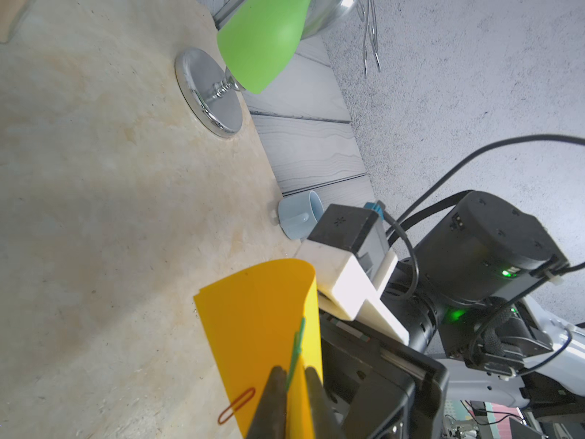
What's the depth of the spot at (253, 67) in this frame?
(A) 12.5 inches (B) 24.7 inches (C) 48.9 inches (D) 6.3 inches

(A)

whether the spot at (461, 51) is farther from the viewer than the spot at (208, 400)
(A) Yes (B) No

(A)

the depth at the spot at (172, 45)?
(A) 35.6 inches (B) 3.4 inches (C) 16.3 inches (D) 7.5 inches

(C)

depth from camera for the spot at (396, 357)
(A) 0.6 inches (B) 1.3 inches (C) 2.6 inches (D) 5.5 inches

(D)

